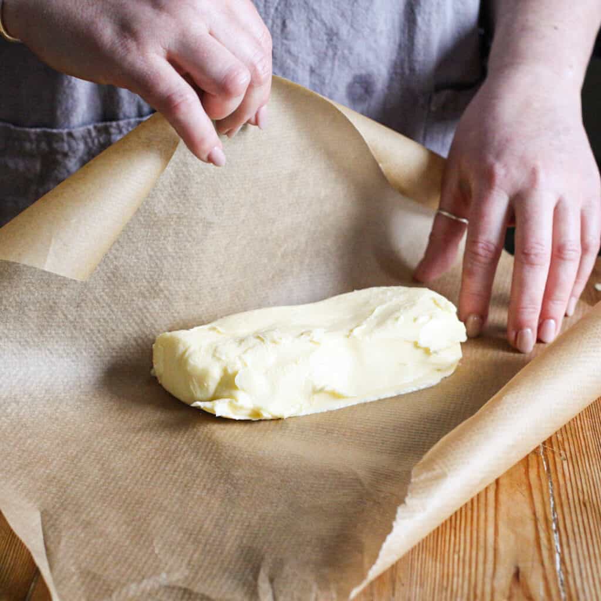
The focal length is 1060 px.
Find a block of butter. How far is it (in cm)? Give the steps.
Position in the image: (314, 353)
Edges: (157, 377), (462, 331)
Span in pixels = √((462 - 157)² + (377 - 331)²) = 308 px
True span ≈ 15.0 cm
Distance = focal length · true span / span in pixels = 1060 · 15.0 / 308 = 51.6 cm
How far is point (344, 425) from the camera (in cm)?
49.5
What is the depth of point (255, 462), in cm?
46.7
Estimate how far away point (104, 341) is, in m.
0.521
